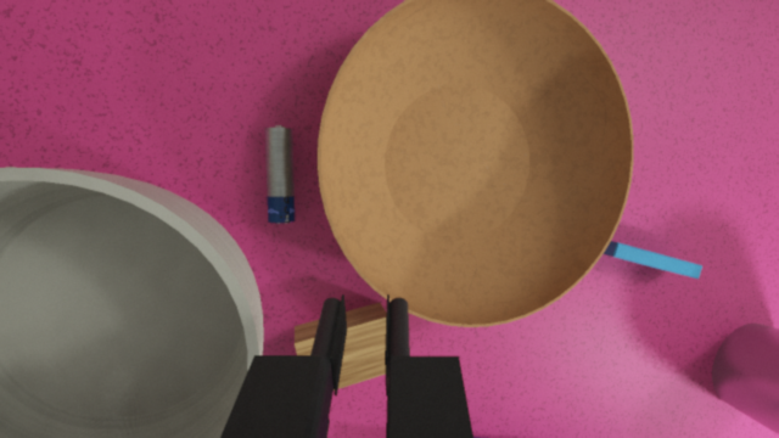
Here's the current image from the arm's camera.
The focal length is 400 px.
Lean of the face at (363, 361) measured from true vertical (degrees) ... 90°
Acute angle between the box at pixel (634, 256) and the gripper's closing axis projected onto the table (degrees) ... 16°
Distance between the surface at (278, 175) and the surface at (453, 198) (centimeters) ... 10.2 centimeters
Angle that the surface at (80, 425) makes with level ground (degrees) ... 73°
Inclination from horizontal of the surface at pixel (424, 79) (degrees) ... 23°
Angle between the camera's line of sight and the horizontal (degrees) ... 75°
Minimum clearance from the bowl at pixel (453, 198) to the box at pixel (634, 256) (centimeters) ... 2.7 centimeters
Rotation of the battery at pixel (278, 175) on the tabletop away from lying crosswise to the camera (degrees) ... 90°
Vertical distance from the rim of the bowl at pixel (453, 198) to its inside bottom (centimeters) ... 3.9 centimeters
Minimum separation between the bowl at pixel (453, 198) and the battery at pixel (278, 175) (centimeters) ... 2.2 centimeters
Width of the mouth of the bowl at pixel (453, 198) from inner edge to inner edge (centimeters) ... 16.9 centimeters
